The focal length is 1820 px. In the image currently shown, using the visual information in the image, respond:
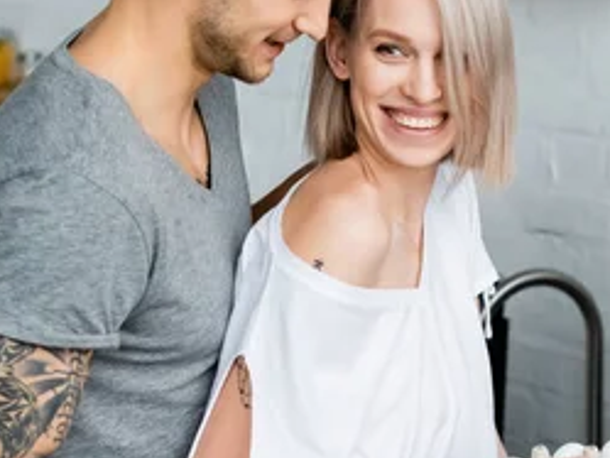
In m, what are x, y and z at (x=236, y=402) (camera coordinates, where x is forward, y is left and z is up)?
(1.42, 0.05, -0.14)

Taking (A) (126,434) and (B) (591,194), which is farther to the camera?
(B) (591,194)

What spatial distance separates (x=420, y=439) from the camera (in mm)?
1454

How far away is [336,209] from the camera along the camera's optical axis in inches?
56.6

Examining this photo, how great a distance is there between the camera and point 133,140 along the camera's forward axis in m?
1.40

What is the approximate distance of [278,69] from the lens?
2813 mm

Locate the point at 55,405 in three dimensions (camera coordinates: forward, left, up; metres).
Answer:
(1.35, 0.18, -0.13)

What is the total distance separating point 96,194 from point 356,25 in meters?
0.26

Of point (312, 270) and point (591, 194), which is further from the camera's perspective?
point (591, 194)

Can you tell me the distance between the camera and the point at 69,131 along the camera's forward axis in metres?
1.38

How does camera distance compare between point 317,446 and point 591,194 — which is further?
point 591,194

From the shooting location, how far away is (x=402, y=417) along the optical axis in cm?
144

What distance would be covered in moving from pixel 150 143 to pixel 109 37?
0.29ft

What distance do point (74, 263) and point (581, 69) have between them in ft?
3.79

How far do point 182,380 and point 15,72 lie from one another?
2.03 m

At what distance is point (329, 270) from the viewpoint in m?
1.41

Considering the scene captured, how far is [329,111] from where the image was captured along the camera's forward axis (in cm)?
151

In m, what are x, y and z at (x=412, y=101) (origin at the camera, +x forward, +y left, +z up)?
(1.44, -0.09, 0.10)

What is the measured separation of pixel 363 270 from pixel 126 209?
192 mm

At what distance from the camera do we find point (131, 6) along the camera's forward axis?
4.72 ft

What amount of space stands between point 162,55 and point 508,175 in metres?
0.30
